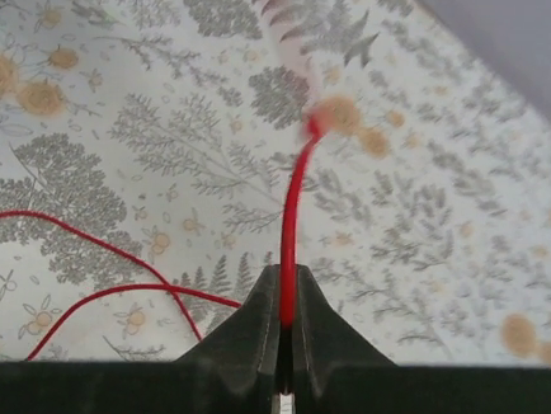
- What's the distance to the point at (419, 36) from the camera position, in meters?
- around 0.522 meters
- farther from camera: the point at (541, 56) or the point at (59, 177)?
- the point at (541, 56)
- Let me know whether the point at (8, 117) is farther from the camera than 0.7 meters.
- nope
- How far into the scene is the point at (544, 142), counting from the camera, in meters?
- around 0.533 meters
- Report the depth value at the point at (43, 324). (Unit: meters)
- around 0.340 meters
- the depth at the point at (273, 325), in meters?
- around 0.097 meters
